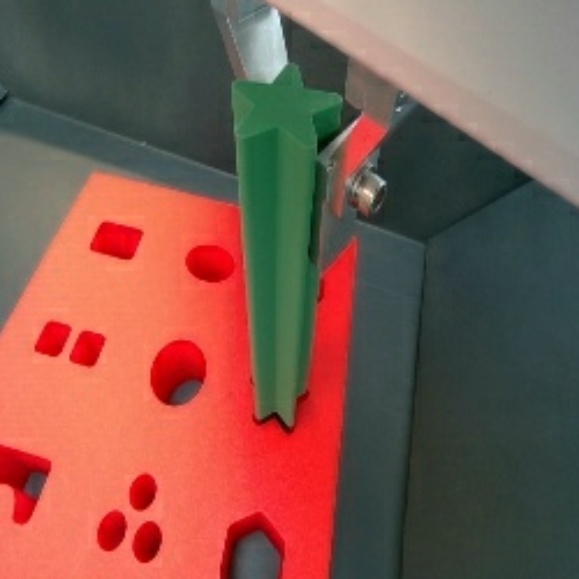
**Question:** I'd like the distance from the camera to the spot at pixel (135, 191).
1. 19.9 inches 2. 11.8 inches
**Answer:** 2. 11.8 inches

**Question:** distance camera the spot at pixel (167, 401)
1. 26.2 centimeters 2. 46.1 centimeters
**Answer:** 1. 26.2 centimeters

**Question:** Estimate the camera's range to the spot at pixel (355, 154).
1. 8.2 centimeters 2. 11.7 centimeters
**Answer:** 2. 11.7 centimeters

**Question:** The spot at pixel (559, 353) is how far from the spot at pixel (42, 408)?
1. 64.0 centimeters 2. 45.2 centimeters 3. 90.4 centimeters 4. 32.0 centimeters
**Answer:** 4. 32.0 centimeters

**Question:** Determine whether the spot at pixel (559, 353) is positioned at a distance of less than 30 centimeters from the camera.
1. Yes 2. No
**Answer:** 1. Yes

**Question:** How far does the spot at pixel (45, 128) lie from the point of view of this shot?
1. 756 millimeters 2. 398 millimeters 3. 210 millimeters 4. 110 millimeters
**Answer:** 2. 398 millimeters

